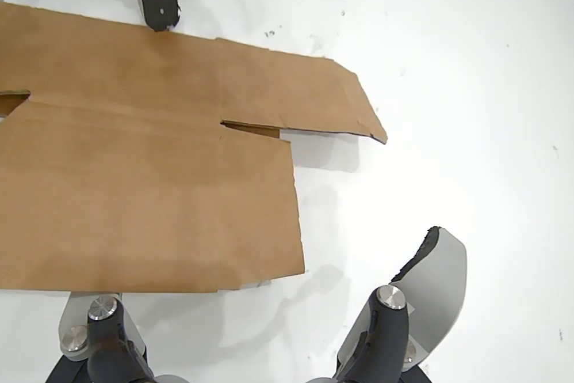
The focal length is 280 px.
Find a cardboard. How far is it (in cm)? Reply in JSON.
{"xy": [137, 163], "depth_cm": 14.5}
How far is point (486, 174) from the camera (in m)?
0.214
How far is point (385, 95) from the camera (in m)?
0.199
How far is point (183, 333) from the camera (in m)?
0.152
